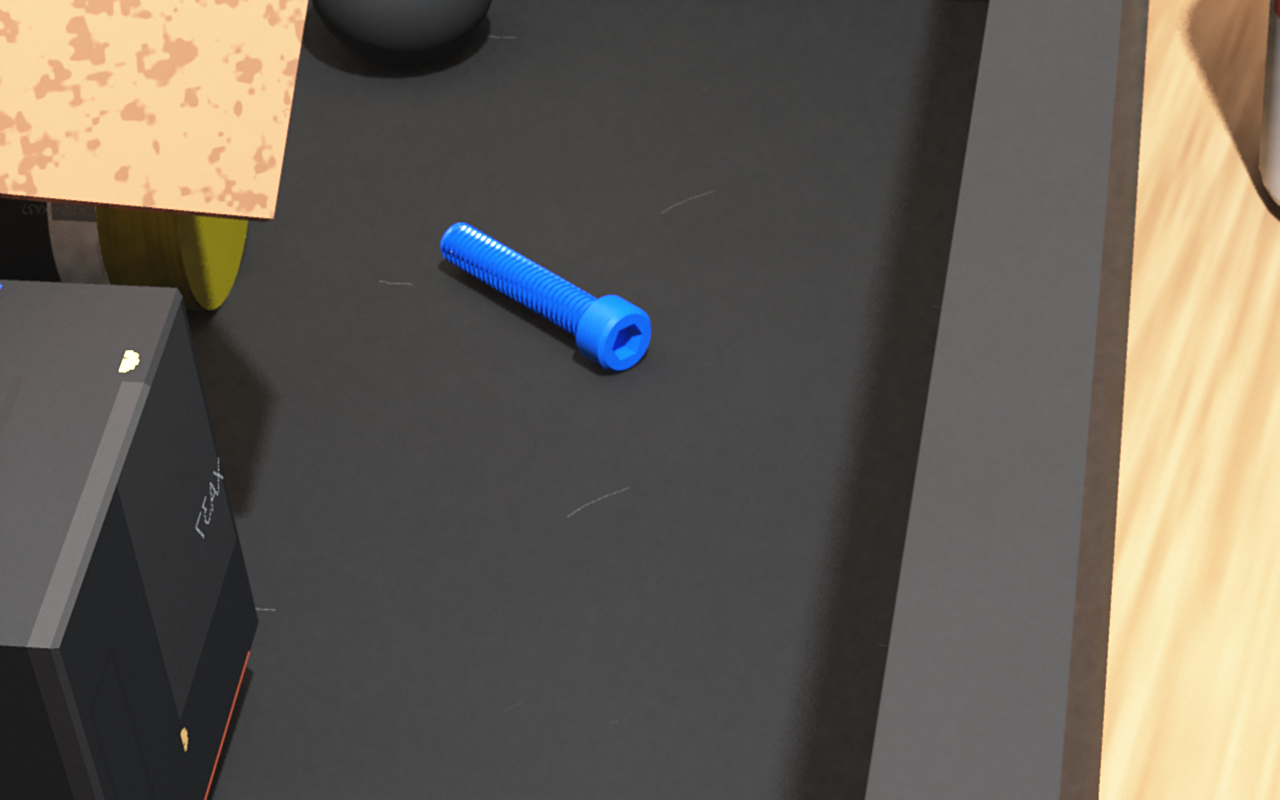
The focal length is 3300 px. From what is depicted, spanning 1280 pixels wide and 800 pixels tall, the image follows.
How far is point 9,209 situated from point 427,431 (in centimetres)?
8.6

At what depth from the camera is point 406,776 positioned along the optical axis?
0.49 m

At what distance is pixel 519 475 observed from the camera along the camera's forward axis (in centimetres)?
56.1

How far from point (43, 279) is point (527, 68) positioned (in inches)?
5.34

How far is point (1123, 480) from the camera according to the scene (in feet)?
1.83

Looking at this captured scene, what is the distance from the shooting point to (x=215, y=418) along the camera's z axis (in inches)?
22.86

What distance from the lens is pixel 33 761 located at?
16.83 inches

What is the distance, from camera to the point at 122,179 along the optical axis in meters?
0.47

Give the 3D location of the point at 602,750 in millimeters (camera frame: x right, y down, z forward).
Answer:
(-6, 53, 497)

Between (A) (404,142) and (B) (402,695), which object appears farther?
(A) (404,142)

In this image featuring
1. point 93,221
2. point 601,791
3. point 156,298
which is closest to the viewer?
point 156,298

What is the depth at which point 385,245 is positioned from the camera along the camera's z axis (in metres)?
0.63

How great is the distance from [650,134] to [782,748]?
19.9 cm

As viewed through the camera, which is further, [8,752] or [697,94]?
[697,94]

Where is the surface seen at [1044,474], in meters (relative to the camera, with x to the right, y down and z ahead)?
(0.031, 0.006, 0.257)

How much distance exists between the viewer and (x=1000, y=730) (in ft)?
0.76

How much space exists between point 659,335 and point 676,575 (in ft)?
0.25

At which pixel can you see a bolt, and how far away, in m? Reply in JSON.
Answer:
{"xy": [554, 298], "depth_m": 0.594}
